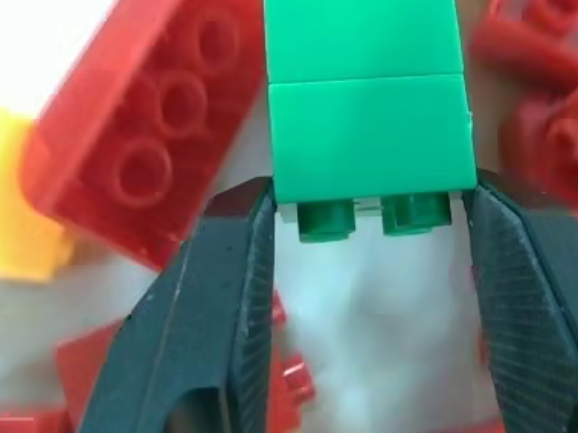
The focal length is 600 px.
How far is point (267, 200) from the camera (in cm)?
8.9
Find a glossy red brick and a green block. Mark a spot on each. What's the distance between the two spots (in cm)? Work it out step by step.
Glossy red brick: pixel (128, 144), depth ≈ 10.3 cm
Green block: pixel (339, 25), depth ≈ 9.5 cm
Offset across the image ≈ 4.1 cm
Depth offset = 10.3 − 9.5 = 0.8 cm
Total distance = √(offset across the image² + depth offset²) = √(4.1² + 0.8²) = 4.2 cm
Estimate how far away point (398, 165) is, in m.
0.09
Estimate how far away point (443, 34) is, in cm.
9.5
